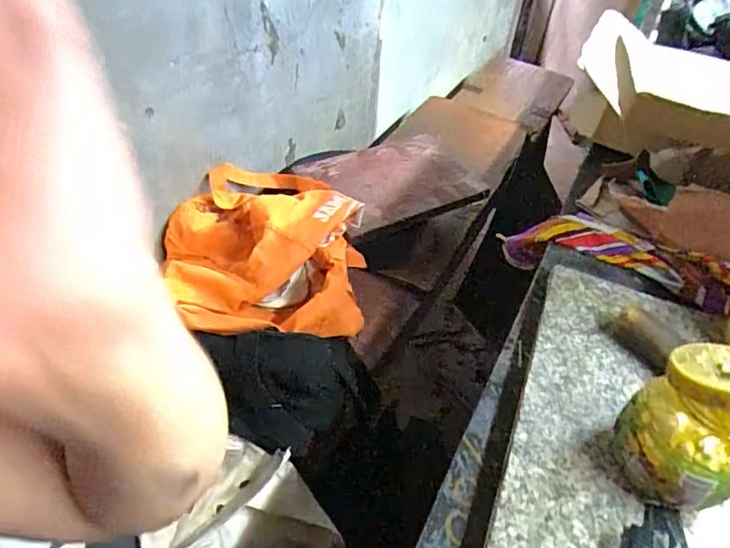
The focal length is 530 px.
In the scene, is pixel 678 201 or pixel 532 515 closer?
pixel 532 515

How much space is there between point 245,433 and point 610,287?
38.5 cm

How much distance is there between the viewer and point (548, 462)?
0.34 metres

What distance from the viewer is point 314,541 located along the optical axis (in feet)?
1.85

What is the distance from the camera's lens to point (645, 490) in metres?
0.32

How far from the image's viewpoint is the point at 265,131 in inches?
33.73

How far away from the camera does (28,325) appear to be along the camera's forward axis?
115 millimetres

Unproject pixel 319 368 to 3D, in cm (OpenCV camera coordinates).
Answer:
(-4.6, 9.8, 54.8)

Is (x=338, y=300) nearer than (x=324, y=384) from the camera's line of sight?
No

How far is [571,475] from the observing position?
13.26 inches

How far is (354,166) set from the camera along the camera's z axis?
0.86m

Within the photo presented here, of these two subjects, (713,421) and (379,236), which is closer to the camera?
(713,421)

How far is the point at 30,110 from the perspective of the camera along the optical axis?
11.8 cm

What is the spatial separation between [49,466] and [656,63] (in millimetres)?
681

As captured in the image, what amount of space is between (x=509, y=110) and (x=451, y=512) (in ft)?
4.14

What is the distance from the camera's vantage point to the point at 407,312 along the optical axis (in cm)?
80.3

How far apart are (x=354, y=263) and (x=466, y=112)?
63.4cm

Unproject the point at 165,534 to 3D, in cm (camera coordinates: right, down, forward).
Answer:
(-18.6, 24.3, 49.8)

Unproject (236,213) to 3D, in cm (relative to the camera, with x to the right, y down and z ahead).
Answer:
(-18.4, -8.7, 76.3)

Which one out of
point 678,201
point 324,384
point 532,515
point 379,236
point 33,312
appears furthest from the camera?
point 379,236

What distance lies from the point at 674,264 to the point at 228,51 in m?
0.62

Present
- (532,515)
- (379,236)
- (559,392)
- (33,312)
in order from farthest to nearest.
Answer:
(379,236), (559,392), (532,515), (33,312)

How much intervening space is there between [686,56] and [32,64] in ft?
2.16
